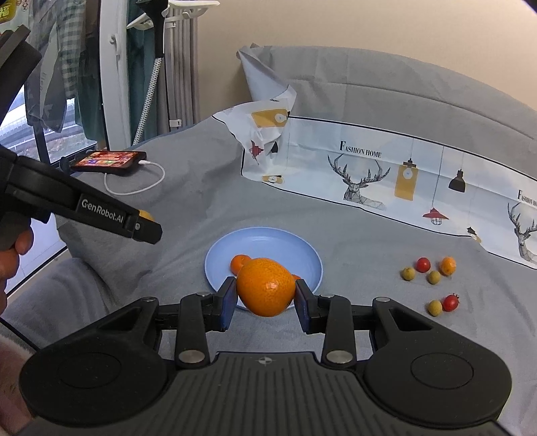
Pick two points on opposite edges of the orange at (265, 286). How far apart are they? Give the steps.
Actual span ≈ 3.2 cm
Endpoints: (262, 316), (269, 258)
Span in pixels = sqrt((269 - 262)^2 + (316 - 258)^2) = 58 px
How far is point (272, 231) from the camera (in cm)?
48.9
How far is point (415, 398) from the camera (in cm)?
3.7
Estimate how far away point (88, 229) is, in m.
0.305
